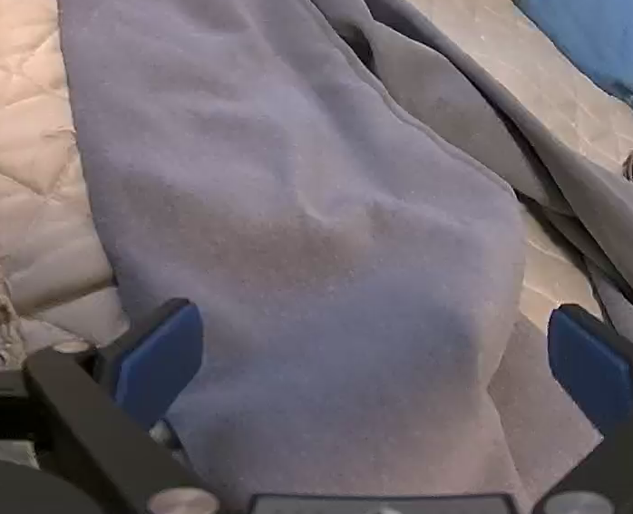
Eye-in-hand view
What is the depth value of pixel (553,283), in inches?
Pixel (553,283) has a depth from the camera of 13.2 in.
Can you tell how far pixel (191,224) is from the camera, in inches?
The depth of pixel (191,224) is 8.7 in.
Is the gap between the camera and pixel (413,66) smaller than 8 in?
no
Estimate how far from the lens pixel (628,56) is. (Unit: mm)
Relative to the camera, pixel (628,56) sits at a depth of 556 mm.
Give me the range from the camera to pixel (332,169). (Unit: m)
The camera sees pixel (332,169) at a depth of 0.259 m.
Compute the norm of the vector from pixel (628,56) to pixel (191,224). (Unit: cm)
Pixel (191,224) lies at a distance from pixel (628,56) of about 50.1 cm.
